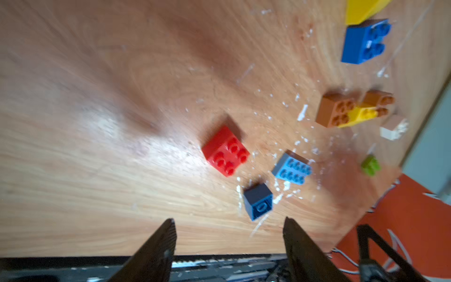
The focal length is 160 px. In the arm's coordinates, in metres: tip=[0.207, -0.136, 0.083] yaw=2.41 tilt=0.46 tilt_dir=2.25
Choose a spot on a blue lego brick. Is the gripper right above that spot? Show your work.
Blue lego brick: pixel (364, 46)
Where the gripper would land: (195, 157)
Gap right in the picture ≈ 0.172 m
Gap up in the picture ≈ 0.083 m
Picture right, in the arm's axes = (cos(yaw), sin(yaw)) = (cos(2.41), sin(2.41)) = (-0.744, 0.668)
Picture up, in the arm's axes = (-sin(yaw), cos(yaw)) = (-0.668, -0.744)
Move = gap right × picture right + gap up × picture up = 0.172 × (-0.744, 0.668) + 0.083 × (-0.668, -0.744) = (-0.183, 0.053) m
Goal = tip + move = (0.207, -0.136) + (-0.183, 0.053) = (0.024, -0.083) m
Length of the move = √((-0.183)² + 0.053²) = 0.191 m
Lined up (within 0.02 m)? 0.191 ≥ 0.02, so no
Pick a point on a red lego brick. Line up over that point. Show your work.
Red lego brick: pixel (224, 151)
Where the gripper would land: (195, 157)
Gap right in the picture ≈ 0.022 m
Gap up in the picture ≈ 0.013 m
Picture right, in the arm's axes = (cos(yaw), sin(yaw)) = (cos(2.41), sin(2.41)) = (-0.744, 0.668)
Picture up, in the arm's axes = (-sin(yaw), cos(yaw)) = (-0.668, -0.744)
Move = gap right × picture right + gap up × picture up = 0.022 × (-0.744, 0.668) + 0.013 × (-0.668, -0.744) = (-0.025, 0.005) m
Goal = tip + move = (0.207, -0.136) + (-0.025, 0.005) = (0.182, -0.131) m
Length of the move = √((-0.025)² + 0.005²) = 0.025 m
Lined up already (within 0.02 m)? 0.025 ≥ 0.02, so no
